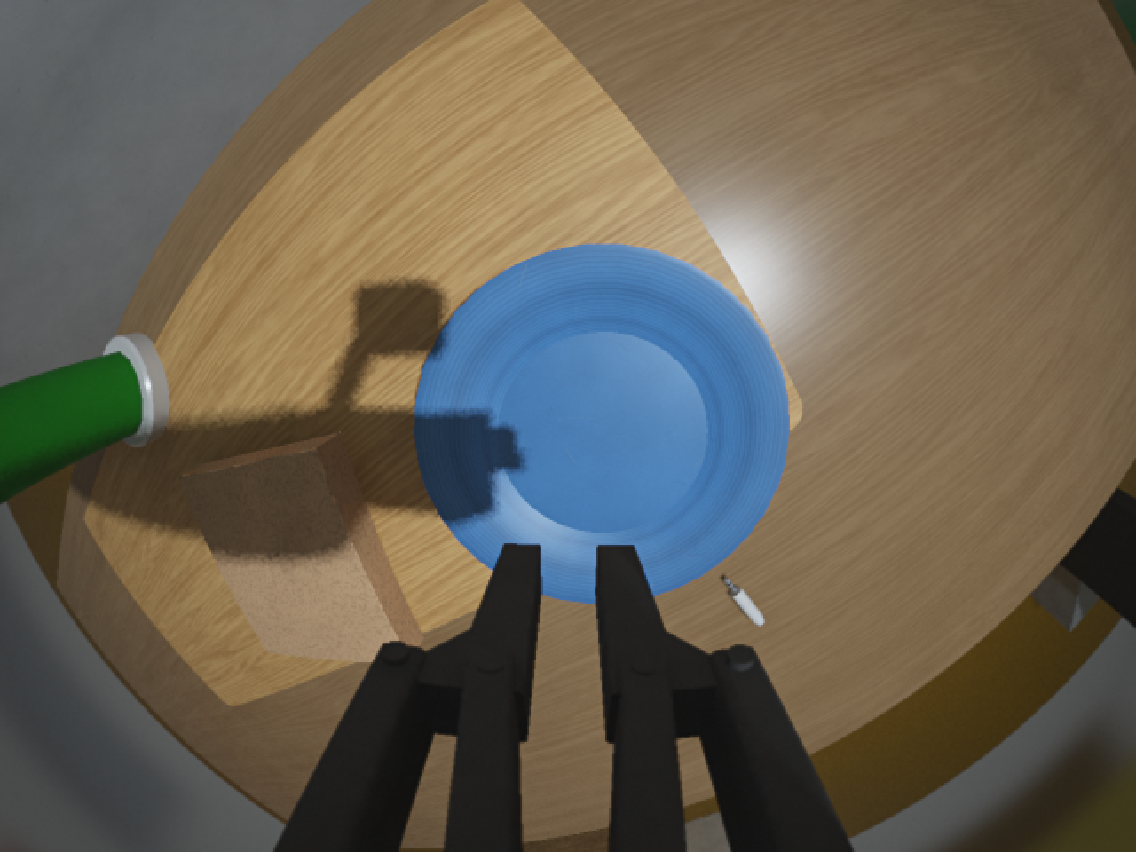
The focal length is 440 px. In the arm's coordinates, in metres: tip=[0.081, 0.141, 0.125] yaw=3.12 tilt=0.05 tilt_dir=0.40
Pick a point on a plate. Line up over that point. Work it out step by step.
Plate: at (602, 418)
Where the gripper would land: (581, 416)
Offset right in the image ≈ 0.011 m
Offset up in the image ≈ -0.001 m
Image right, in the arm's axes = (cos(yaw), sin(yaw)) = (cos(3.12), sin(3.12)) = (-1.000, 0.022)
Image up, in the arm's axes = (-sin(yaw), cos(yaw)) = (-0.022, -1.000)
Move = offset right · image right + offset up · image up = 0.011 · (-1.000, 0.022) + (-0.001) · (-0.022, -1.000) = (-0.011, 0.001) m
Target = tip + move = (0.081, 0.141) + (-0.011, 0.001) = (0.070, 0.142) m
Length of the move = √((-0.011)² + 0.001²) = 0.011 m
Lined up before moving (within 0.02 m)? 0.011 < 0.02, so yes
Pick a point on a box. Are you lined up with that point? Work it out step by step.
Box: at (300, 551)
Where the gripper would land: (581, 416)
Offset right in the image ≈ -0.170 m
Offset up in the image ≈ -0.082 m
Image right, in the arm's axes = (cos(yaw), sin(yaw)) = (cos(3.12), sin(3.12)) = (-1.000, 0.022)
Image up, in the arm's axes = (-sin(yaw), cos(yaw)) = (-0.022, -1.000)
Move = offset right · image right + offset up · image up = -0.170 · (-1.000, 0.022) + (-0.082) · (-0.022, -1.000) = (0.172, 0.078) m
Target = tip + move = (0.081, 0.141) + (0.172, 0.078) = (0.253, 0.219) m
Length of the move = √(0.172² + 0.078²) = 0.189 m
Lined up (within 0.02 m)? 0.189 ≥ 0.02, so no
